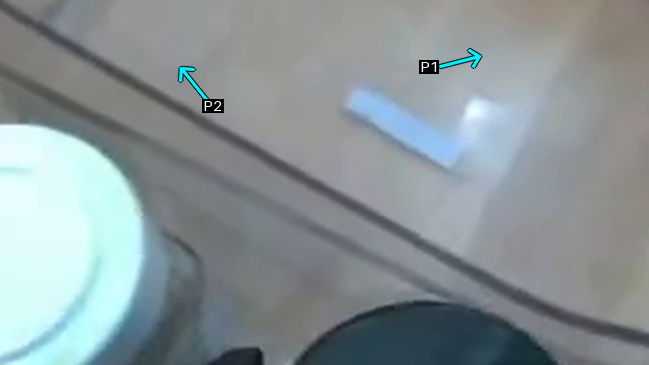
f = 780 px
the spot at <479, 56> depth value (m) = 0.259
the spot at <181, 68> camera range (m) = 0.260
